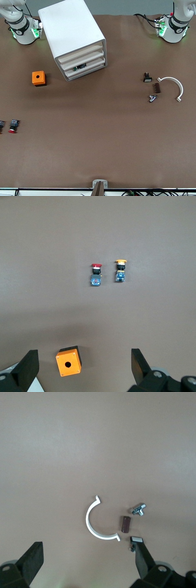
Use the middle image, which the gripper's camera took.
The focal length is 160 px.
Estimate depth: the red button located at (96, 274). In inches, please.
22.6

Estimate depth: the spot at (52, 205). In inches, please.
22.7

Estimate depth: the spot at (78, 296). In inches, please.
23.5

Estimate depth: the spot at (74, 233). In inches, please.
22.9

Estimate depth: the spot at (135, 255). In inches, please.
23.0

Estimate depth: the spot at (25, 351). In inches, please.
24.1

